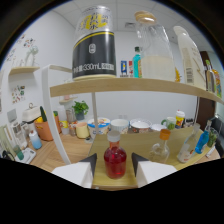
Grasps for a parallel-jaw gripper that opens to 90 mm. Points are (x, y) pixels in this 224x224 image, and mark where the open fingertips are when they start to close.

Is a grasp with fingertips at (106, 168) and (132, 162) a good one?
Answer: No

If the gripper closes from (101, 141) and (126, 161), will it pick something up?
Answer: Yes

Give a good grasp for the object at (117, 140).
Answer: [[93, 155], [136, 147]]

